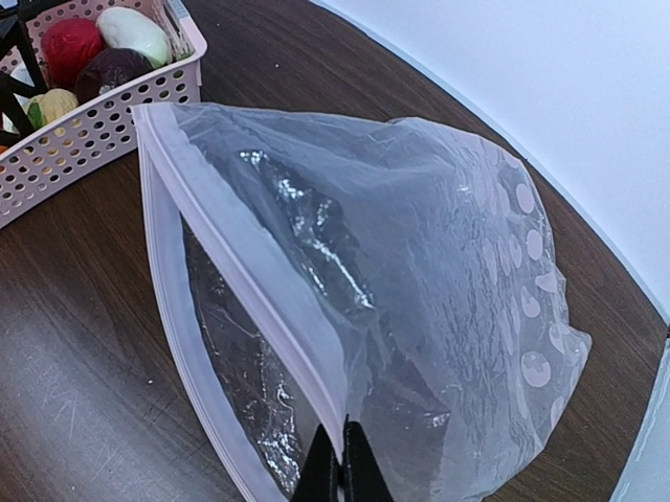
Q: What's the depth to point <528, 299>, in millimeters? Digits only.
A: 286
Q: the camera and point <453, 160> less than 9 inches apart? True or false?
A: False.
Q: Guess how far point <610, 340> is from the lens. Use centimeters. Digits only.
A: 31.3
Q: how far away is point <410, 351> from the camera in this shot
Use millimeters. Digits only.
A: 251
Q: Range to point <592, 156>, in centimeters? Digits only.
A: 33.3
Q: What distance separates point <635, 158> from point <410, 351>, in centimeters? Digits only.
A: 33.2
